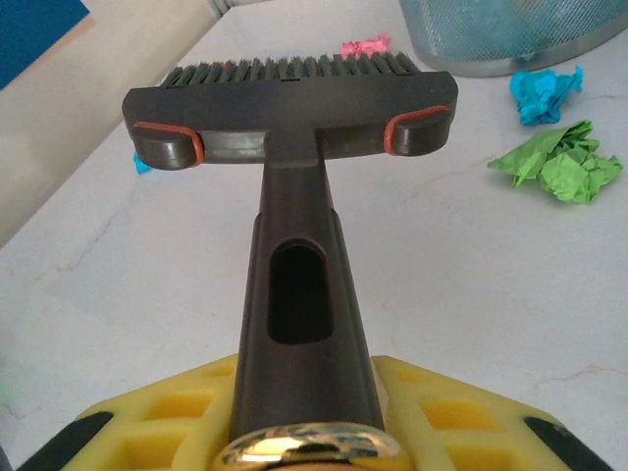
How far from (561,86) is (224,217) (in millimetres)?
310

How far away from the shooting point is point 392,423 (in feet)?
0.215

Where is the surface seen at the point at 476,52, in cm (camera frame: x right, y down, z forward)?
(14.4, -16.0, 33.5)

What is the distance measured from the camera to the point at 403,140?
14.0 centimetres

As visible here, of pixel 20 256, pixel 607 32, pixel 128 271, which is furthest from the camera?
pixel 20 256

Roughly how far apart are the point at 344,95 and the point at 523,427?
0.126 metres

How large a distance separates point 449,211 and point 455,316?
8.4 centimetres

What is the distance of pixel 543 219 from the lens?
0.255 meters

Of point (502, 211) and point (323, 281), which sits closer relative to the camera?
point (323, 281)

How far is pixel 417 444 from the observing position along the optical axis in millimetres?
57

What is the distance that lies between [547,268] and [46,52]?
0.737 metres

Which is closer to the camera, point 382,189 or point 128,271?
point 382,189

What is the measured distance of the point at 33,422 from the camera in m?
0.340

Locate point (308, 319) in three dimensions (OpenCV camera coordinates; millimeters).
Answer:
(-1, 16, 71)

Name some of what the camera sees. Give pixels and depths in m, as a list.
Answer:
- dark brush handle [295, 295]: 0.075 m

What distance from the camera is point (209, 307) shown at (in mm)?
331

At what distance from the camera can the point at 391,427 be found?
0.065 m

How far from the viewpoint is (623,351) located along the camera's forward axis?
198 mm
